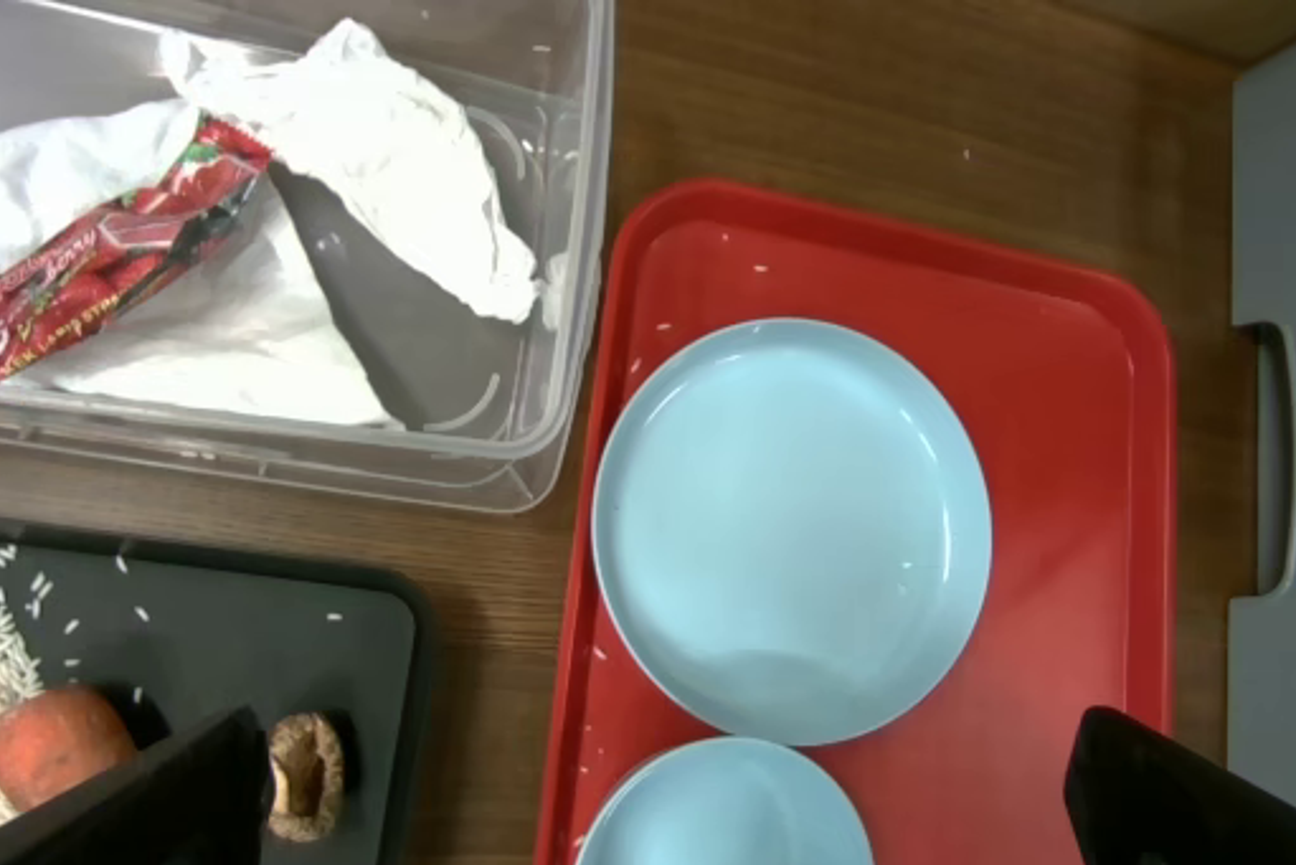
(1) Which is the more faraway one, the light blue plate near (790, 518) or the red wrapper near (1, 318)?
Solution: The light blue plate sits farther back.
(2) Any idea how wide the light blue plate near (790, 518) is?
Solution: 182 millimetres, roughly.
